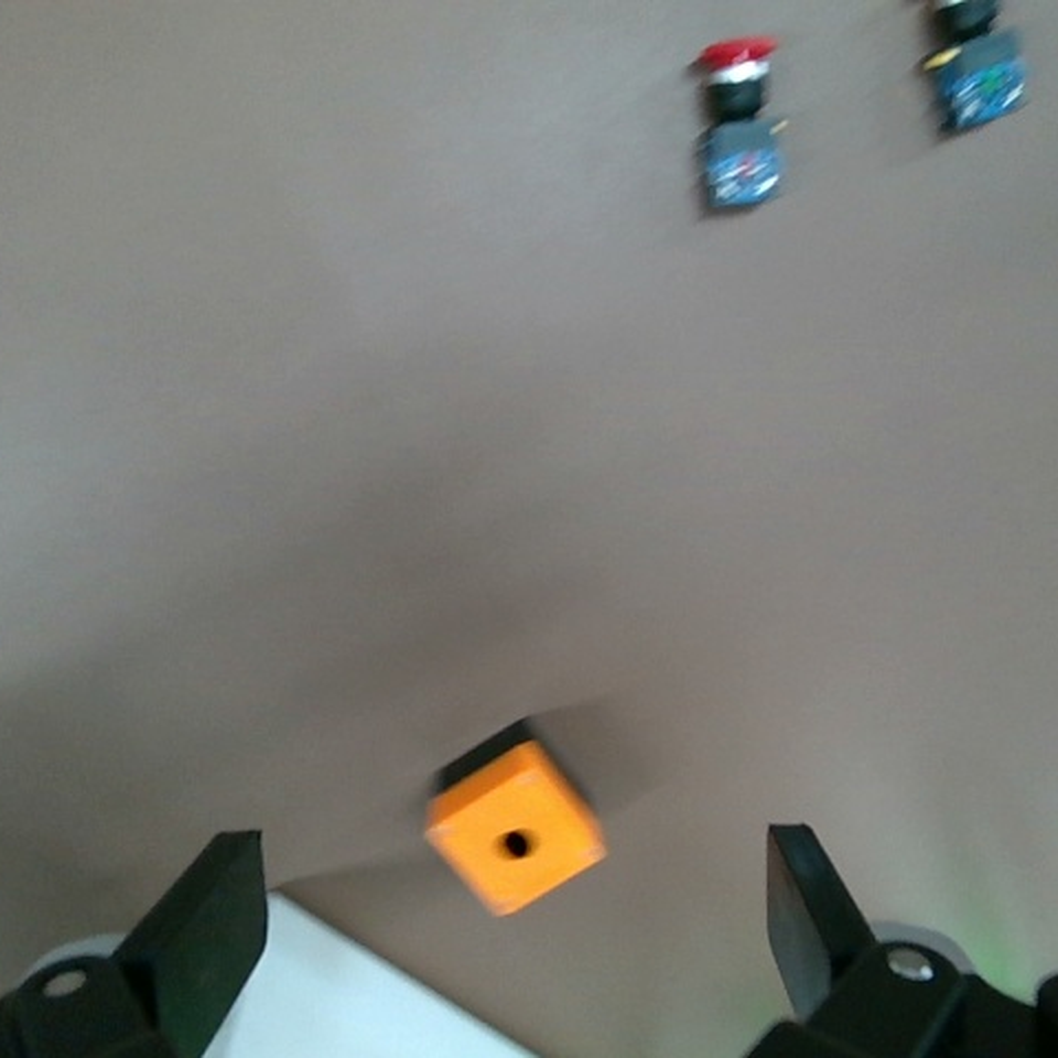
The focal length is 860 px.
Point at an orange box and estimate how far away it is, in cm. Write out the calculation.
Pixel: (514, 827)
Edge pixels: (463, 757), (554, 887)
Size in the image = sqrt((554 - 463)^2 + (887 - 757)^2) = 159 px
Physical size ≈ 9.7 cm
Depth = focal length * physical size / size in the image = 860 * 9.7 / 159 = 52.5 cm
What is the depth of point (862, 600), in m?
0.547
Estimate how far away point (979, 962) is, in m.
0.650
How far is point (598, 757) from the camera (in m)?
0.564
